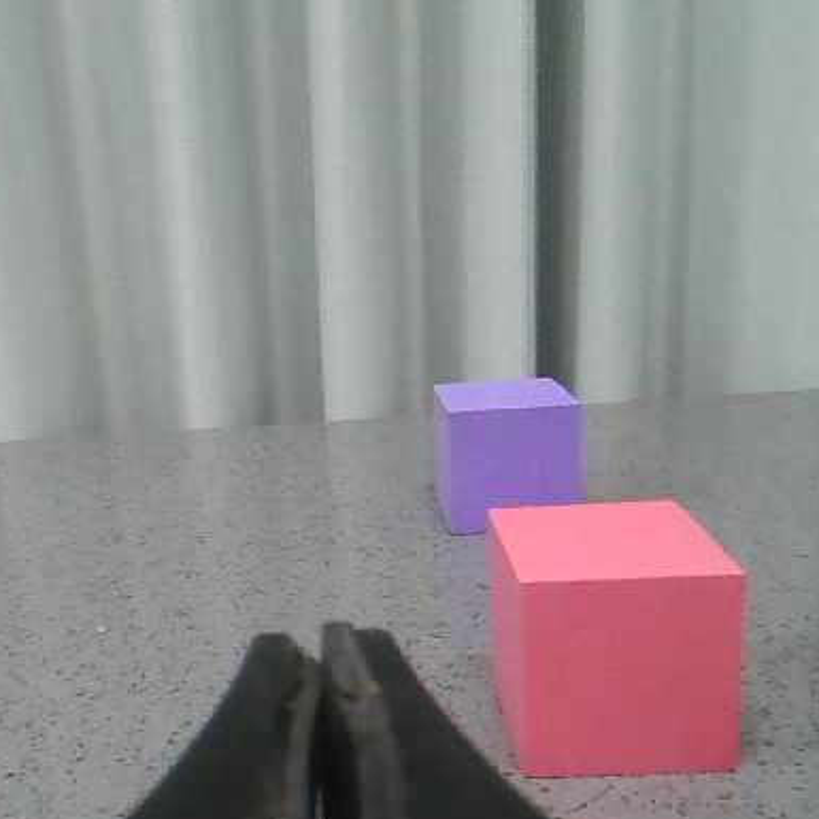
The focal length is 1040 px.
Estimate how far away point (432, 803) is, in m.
0.080
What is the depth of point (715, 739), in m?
0.292
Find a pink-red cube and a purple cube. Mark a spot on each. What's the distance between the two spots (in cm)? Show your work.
Pink-red cube: at (615, 596), depth ≈ 28.0 cm
Purple cube: at (507, 435), depth ≈ 47.7 cm
Offset across the image ≈ 4.9 cm
Depth offset = 47.7 - 28.0 = 19.7 cm
Straight-line distance = √(offset across the image² + depth offset²) = √(4.9² + 19.7²) = 20.3 cm
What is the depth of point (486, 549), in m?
0.466
